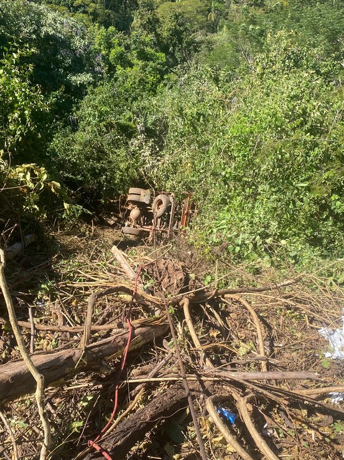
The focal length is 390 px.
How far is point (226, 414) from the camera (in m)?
2.791
